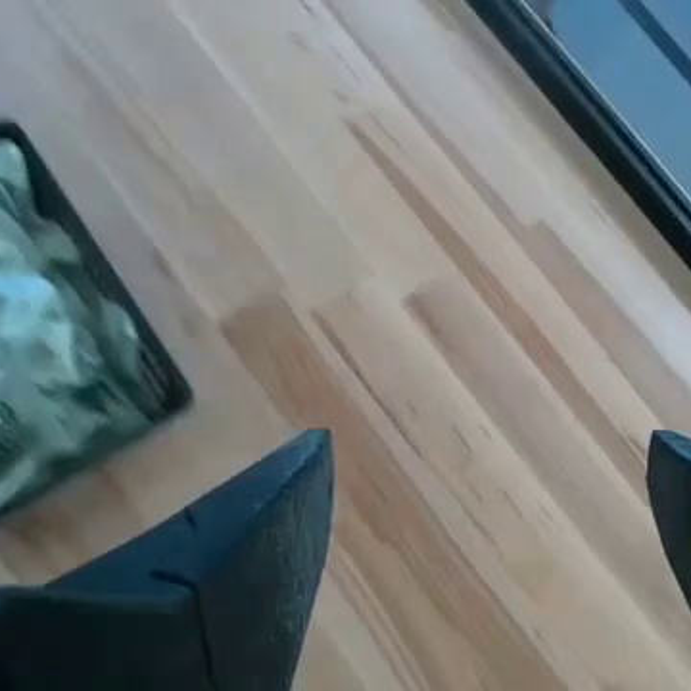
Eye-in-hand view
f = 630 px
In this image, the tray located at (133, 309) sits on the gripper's left.
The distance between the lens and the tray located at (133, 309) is 26.2 centimetres.
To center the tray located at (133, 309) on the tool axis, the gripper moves 13.9 centimetres to the left and 2.1 centimetres down.
